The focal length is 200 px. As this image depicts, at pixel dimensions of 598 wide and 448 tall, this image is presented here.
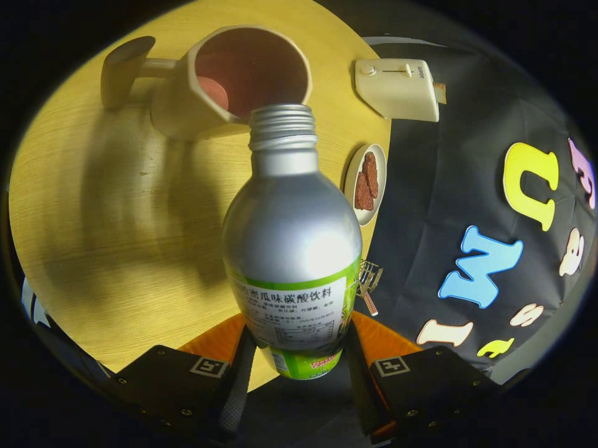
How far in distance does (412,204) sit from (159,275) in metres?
0.701

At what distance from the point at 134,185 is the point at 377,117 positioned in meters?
0.530

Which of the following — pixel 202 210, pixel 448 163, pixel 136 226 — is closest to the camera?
pixel 136 226

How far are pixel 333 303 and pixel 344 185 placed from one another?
0.339 metres

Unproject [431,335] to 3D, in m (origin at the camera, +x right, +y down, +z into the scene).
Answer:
(0.546, 0.519, 0.578)

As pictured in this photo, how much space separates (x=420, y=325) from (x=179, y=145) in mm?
935

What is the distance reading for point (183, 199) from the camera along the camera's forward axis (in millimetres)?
184

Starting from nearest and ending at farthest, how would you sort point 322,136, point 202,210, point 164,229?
point 164,229
point 202,210
point 322,136

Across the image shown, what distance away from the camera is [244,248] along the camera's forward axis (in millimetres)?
71

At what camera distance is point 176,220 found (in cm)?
18.4

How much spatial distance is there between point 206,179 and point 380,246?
25.62 inches

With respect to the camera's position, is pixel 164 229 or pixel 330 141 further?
pixel 330 141

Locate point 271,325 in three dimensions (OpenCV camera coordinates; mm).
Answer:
(-13, 53, 82)

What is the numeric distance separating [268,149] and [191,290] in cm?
22.3

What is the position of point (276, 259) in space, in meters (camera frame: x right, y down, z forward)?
(-0.008, 0.014, 0.068)

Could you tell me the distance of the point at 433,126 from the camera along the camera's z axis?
512mm

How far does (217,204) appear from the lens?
215mm

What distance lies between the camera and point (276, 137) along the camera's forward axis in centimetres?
7.0

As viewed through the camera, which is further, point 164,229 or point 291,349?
point 164,229

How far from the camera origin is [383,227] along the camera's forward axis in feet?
2.228

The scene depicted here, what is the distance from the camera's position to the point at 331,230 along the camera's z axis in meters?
0.072

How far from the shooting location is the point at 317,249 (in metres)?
0.070
